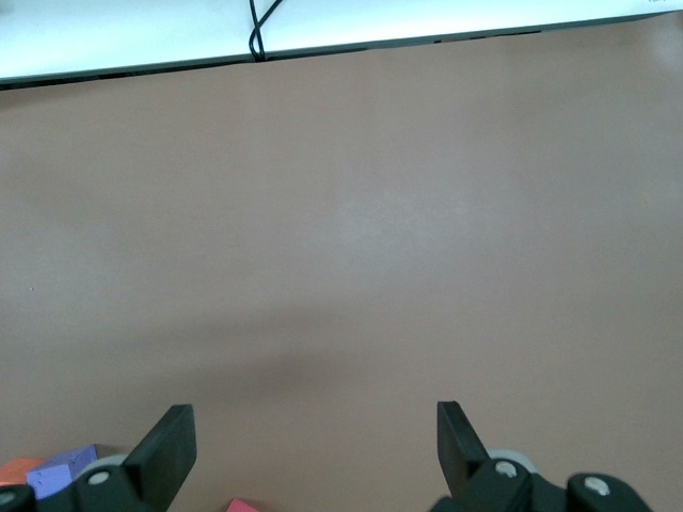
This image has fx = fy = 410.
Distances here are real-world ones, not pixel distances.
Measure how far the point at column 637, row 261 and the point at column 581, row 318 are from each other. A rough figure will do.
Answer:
Around 125 mm.
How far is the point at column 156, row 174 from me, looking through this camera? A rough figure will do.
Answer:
Around 622 mm.
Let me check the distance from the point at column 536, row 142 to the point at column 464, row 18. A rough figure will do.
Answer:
Around 220 mm.
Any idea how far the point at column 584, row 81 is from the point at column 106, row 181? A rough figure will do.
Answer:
Around 751 mm.
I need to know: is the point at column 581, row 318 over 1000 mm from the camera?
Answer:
No.
